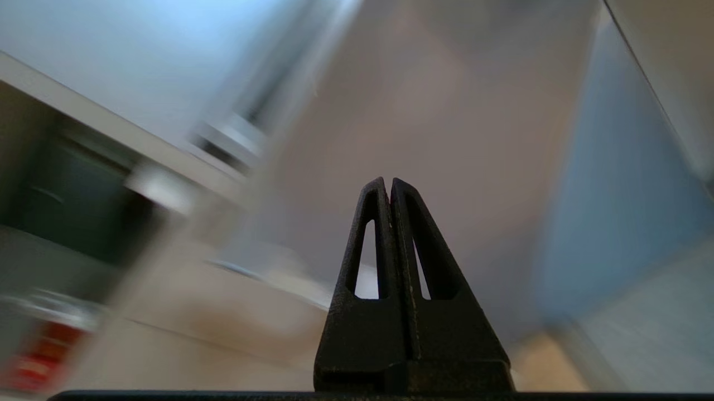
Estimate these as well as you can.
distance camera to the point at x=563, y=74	0.64 metres
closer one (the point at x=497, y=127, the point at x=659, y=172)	the point at x=497, y=127
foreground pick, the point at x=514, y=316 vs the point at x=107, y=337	the point at x=107, y=337
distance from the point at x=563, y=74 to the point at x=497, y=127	0.14 metres
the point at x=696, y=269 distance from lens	0.99 metres
